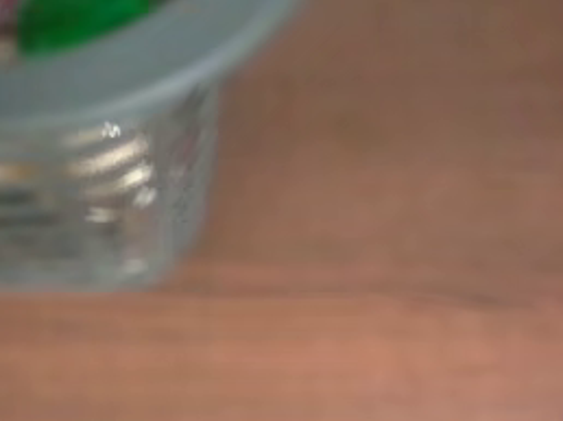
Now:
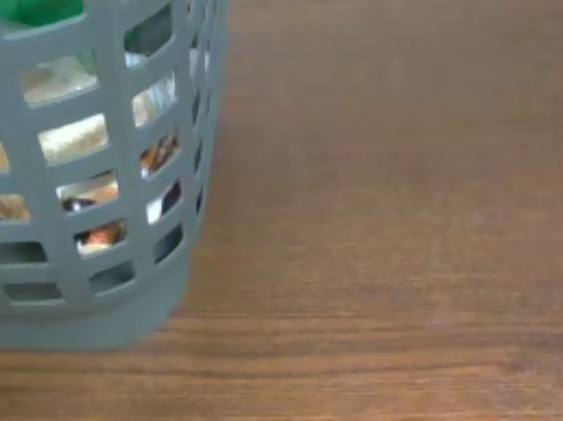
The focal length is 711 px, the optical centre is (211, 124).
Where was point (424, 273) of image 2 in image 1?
[361, 229]
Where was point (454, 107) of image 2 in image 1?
[399, 60]
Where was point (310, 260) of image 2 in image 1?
[278, 214]
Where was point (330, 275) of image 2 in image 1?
[292, 228]
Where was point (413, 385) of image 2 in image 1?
[346, 320]
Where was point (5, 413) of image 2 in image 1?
[63, 341]
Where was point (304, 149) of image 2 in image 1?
[273, 100]
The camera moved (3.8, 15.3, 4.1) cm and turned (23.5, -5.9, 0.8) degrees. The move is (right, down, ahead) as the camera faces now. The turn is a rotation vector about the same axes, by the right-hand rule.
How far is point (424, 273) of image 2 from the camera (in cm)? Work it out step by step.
Same point in image 1: (361, 229)
Lens distortion: small
Corrected for the turn = (361, 229) rotated by (-23.5, 5.9, -0.8) degrees = (477, 573)
Disparity in y = 573 - 273 = 300 px
Pixels from centre = 573 - 124 = 449 px
Depth = (focal length * move down - pixels from centre * move ahead) / disparity = (711 * 15.3 - 449 * 4.1) / 300 = (10878.3 - 1840.9) / 300 = 9037.4 / 300 = 30.1 cm
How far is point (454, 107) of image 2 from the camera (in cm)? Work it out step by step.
Same point in image 1: (399, 60)
Lens distortion: small
Corrected for the turn = (399, 60) rotated by (-23.5, 5.9, -0.8) degrees = (494, 360)
Disparity in y = 360 - 107 = 253 px
Pixels from centre = 360 - 124 = 236 px
Depth = (focal length * move down - pixels from centre * move ahead) / disparity = (711 * 15.3 - 236 * 4.1) / 253 = (10878.3 - 967.6) / 253 = 9910.7 / 253 = 39.2 cm
